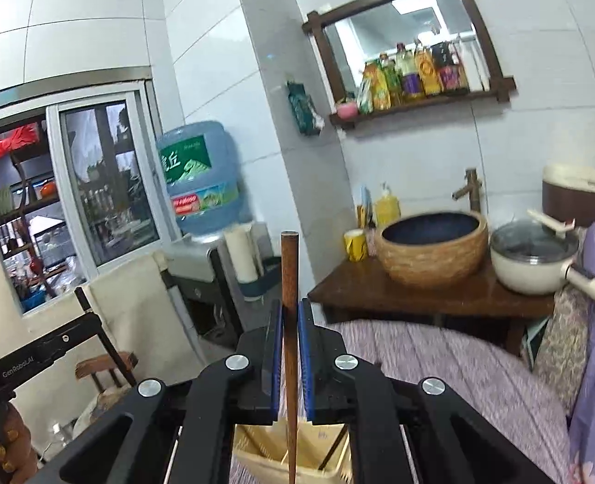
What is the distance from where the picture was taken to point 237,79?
2.867 ft

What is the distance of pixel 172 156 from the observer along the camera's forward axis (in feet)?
2.76

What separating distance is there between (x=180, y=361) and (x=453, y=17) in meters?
1.77

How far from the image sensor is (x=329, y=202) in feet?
3.58

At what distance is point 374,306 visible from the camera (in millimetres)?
803

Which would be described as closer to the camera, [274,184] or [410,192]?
[274,184]

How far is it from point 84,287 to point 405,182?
1289 millimetres

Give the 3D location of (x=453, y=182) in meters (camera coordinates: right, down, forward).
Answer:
(0.599, -0.225, 0.954)

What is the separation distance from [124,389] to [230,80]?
3.788 feet

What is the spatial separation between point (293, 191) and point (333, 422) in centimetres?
89.1

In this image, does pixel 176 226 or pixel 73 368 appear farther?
pixel 176 226

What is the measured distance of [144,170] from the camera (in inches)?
39.82

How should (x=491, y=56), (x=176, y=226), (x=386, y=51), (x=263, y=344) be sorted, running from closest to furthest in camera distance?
(x=263, y=344)
(x=491, y=56)
(x=386, y=51)
(x=176, y=226)

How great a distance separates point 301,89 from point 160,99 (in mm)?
625

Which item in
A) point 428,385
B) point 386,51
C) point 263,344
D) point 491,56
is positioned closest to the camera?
point 428,385

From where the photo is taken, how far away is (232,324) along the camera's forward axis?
3.039ft

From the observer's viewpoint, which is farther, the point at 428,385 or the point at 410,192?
the point at 410,192

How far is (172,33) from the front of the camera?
3.215ft

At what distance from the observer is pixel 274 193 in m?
0.97

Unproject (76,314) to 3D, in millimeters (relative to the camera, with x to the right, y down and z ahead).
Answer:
(-782, 265, 756)

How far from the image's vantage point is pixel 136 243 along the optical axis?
3.349 feet

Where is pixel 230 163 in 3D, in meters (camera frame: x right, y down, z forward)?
(-0.238, -0.278, 0.965)

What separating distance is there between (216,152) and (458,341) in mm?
893
